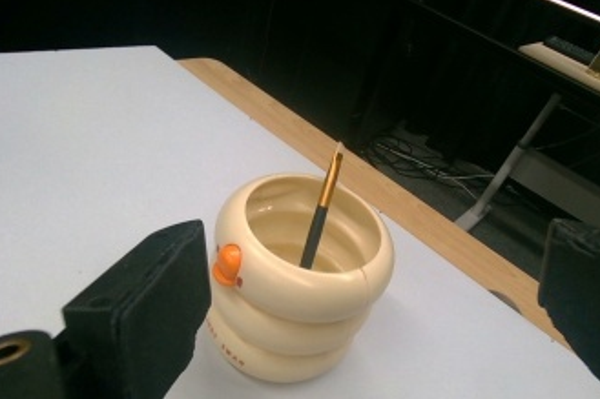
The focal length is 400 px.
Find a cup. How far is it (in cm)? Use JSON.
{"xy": [300, 296], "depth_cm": 19.0}
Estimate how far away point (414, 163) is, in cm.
204.4
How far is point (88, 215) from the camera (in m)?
0.297
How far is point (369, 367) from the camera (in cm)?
27.9
